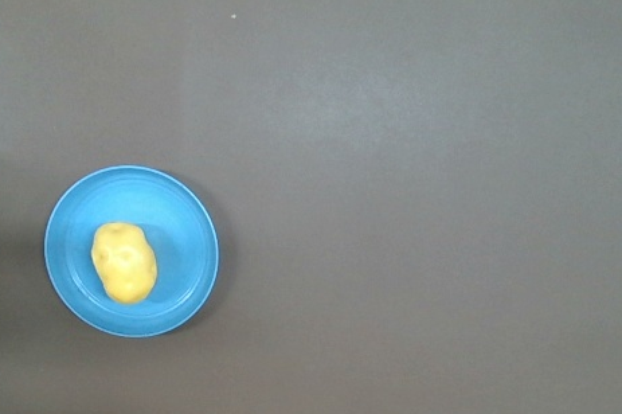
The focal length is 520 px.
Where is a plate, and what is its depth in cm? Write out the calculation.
Position in the image: (144, 196)
Opposite edges: (45, 251), (218, 251)
Size in the image = 218 - 45 = 173 px
Real size: about 19.7 cm
Depth = focal length * real size / size in the image = 520 * 19.7 / 173 = 59.2 cm
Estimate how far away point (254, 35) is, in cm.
56.4
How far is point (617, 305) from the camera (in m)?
0.632
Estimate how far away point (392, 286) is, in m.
0.624
